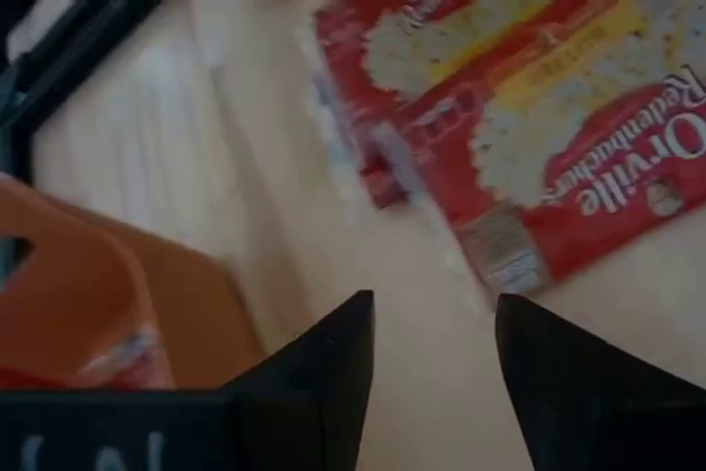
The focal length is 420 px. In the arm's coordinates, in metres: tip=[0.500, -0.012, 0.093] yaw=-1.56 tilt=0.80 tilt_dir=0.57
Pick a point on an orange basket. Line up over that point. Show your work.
Orange basket: at (62, 301)
Where the gripper would land: (531, 338)
Gap right in the image ≈ -0.258 m
Gap up in the image ≈ 0.027 m
Image right, in the arm's axes = (cos(yaw), sin(yaw)) = (cos(-1.56), sin(-1.56)) = (0.011, -1.000)
Image up, in the arm's axes = (-sin(yaw), cos(yaw)) = (1.000, 0.011)
Move = gap right · image right + gap up · image up = -0.258 · (0.011, -1.000) + 0.027 · (1.000, 0.011) = (0.024, 0.258) m
Target = tip + move = (0.500, -0.012) + (0.024, 0.258) = (0.524, 0.246) m
Distance to move = √(0.024² + 0.258²) = 0.259 m
Lined up before moving (within 0.02 m)? 0.259 ≥ 0.02, so no
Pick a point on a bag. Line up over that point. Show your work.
Bag: at (573, 118)
Where the gripper would land: (531, 338)
Gap right in the image ≈ 0.032 m
Gap up in the image ≈ 0.093 m
Image right, in the arm's axes = (cos(yaw), sin(yaw)) = (cos(-1.56), sin(-1.56)) = (0.011, -1.000)
Image up, in the arm's axes = (-sin(yaw), cos(yaw)) = (1.000, 0.011)
Move = gap right · image right + gap up · image up = 0.032 · (0.011, -1.000) + 0.093 · (1.000, 0.011) = (0.093, -0.031) m
Target = tip + move = (0.500, -0.012) + (0.093, -0.031) = (0.593, -0.043) m
Distance to move = √(0.093² + (-0.031)²) = 0.098 m
Lined up before moving (within 0.02 m)? 0.098 ≥ 0.02, so no
